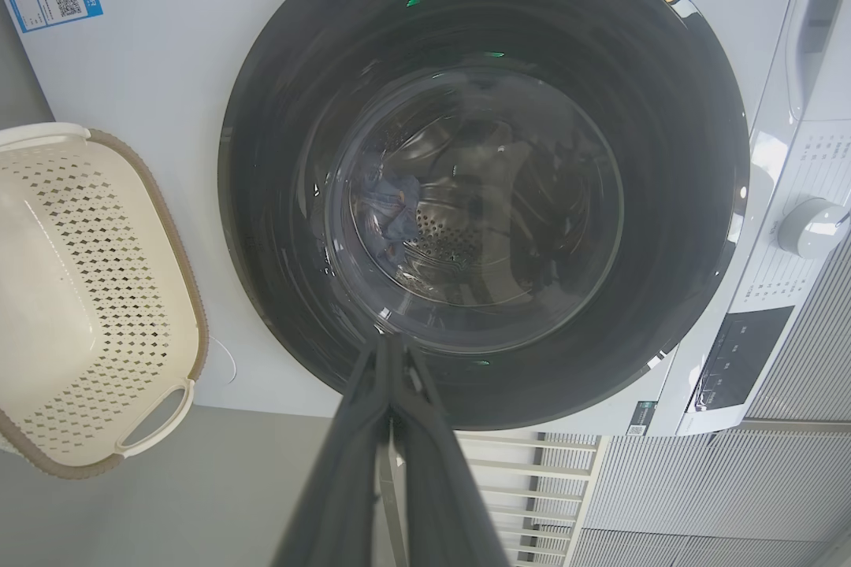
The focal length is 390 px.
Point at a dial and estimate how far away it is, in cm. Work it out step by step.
Pixel: (811, 226)
Endpoints: (800, 257), (821, 198)
Apparent size = sqrt((821 - 800)**2 + (257 - 198)**2) = 63 px
Real size ~ 5.4 cm
Depth = focal length * real size / apparent size = 390 * 5.4 / 63 = 33.4 cm
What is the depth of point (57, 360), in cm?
43.1
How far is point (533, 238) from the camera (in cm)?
39.9
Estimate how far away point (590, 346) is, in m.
0.390
